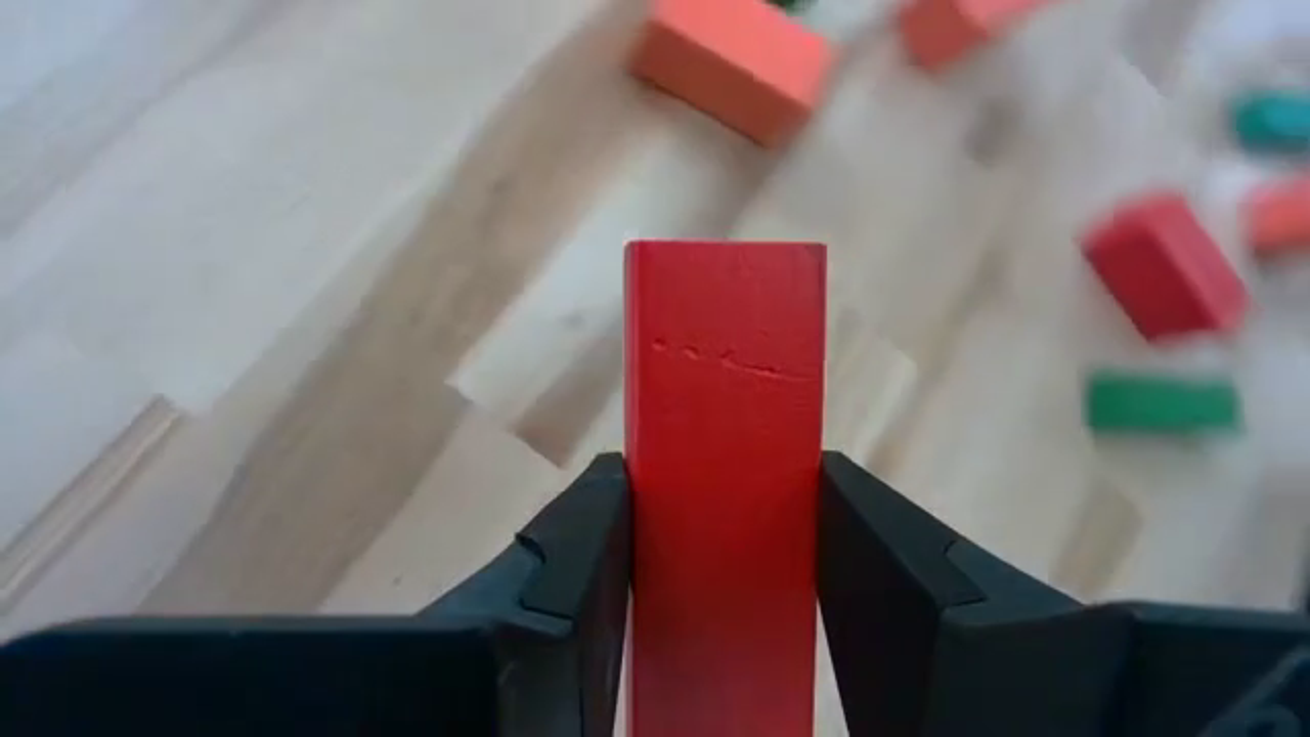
To reach the red block @ 1171,279, which way would the orange block @ 725,54 need to slide across the image, right or left?
right
what move in the camera's directions, left/right, up/down and forward/back, gets the green block @ 1134,402 to where the orange block @ 725,54 is?
17.7 cm left, 11.4 cm up and 6.2 cm back
For grasp planning: is the width of the green block @ 1134,402 less than 4 cm?
yes
Tell me whether the red block @ 1171,279 needs to go down or up in the image to reach the orange block @ 725,54.
up
